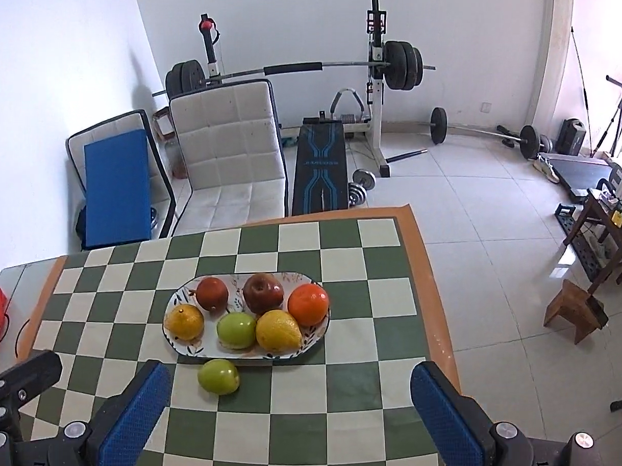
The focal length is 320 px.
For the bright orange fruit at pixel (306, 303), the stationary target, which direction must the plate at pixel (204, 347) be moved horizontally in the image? right
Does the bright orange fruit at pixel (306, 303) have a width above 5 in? No.
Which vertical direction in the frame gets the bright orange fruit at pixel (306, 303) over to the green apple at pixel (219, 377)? down
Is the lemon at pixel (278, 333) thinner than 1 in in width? No.
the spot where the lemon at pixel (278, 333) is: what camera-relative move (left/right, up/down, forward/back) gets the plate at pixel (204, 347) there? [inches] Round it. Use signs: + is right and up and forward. [+5, +1, -2]
